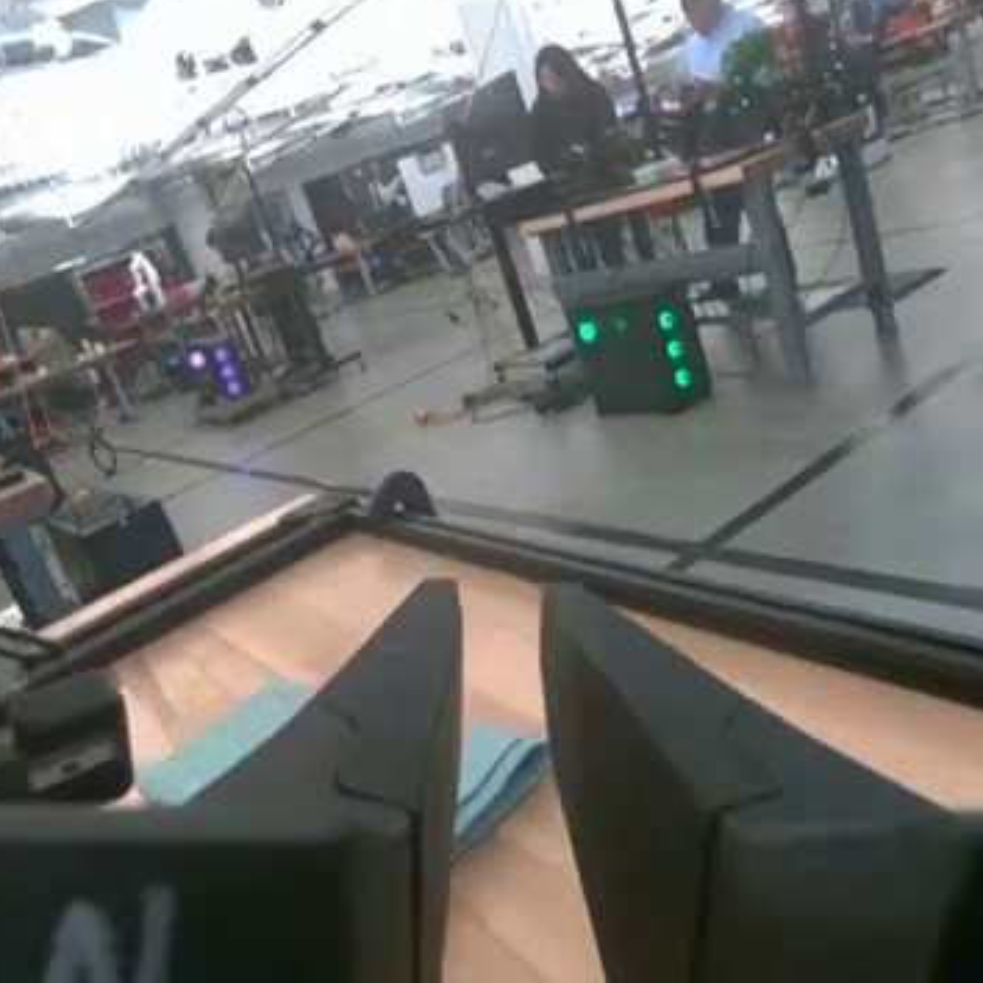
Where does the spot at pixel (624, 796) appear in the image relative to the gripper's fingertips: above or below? below
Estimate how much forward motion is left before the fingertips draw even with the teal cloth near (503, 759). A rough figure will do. around 9 inches
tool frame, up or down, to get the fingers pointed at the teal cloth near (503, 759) down
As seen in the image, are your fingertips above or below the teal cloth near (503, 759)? above
